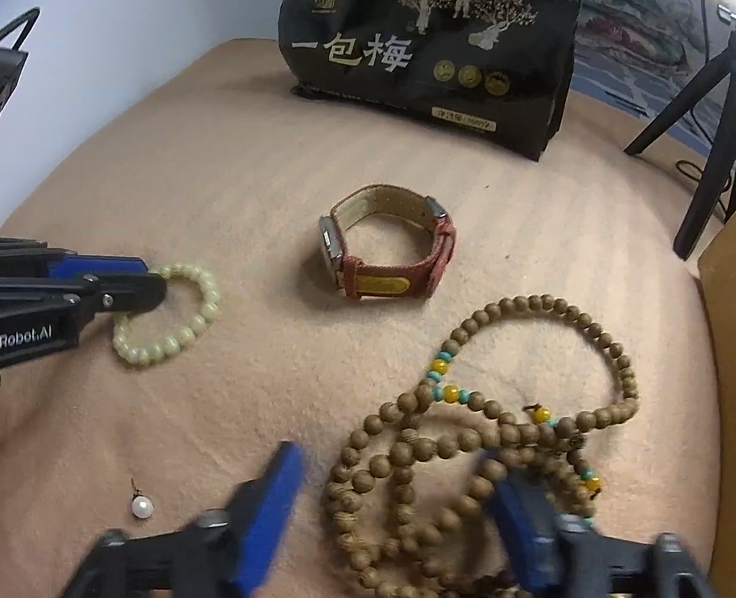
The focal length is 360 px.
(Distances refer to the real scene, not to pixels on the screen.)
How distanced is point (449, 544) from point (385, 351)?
0.240ft

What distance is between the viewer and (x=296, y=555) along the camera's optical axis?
92 millimetres

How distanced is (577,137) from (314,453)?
304 mm

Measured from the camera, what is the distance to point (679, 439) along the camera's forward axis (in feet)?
0.336

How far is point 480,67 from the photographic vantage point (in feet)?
0.644

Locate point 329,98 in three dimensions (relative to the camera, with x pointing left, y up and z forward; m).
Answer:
(0.035, 0.178, 0.285)

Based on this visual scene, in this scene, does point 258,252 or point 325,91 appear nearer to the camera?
point 258,252

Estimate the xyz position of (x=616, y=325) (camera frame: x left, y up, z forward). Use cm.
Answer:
(-11.3, -0.8, 13.8)

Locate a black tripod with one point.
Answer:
[726,122]

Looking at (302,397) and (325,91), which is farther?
(325,91)

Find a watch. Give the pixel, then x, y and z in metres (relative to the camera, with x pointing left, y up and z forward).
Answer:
(384, 252), at (-0.008, 0.022, 0.166)

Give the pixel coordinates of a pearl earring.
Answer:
[143, 506]

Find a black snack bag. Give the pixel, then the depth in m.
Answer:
(431, 45), 0.207 m

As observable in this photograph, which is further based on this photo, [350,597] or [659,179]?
[659,179]

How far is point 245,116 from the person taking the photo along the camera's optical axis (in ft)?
0.902

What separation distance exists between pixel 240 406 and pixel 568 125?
330 millimetres

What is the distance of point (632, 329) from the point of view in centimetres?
13.6

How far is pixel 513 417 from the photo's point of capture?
11.5 centimetres

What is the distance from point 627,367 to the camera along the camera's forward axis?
12.0 cm

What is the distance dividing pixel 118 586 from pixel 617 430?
16.4cm

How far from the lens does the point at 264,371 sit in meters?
0.133
